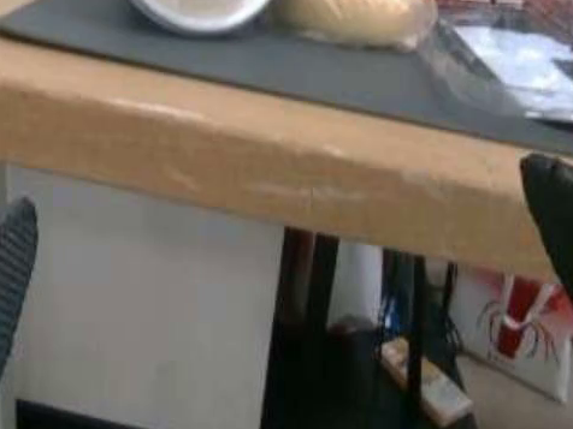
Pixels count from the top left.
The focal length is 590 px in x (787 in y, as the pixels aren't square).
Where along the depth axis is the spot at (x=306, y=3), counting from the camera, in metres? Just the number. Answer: 0.279
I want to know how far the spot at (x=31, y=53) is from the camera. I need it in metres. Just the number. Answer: 0.204
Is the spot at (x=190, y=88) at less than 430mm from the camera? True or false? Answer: true
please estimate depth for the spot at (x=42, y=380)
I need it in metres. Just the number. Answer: 1.040
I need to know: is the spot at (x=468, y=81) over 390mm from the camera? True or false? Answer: false
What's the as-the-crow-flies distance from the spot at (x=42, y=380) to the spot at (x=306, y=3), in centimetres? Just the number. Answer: 93.2
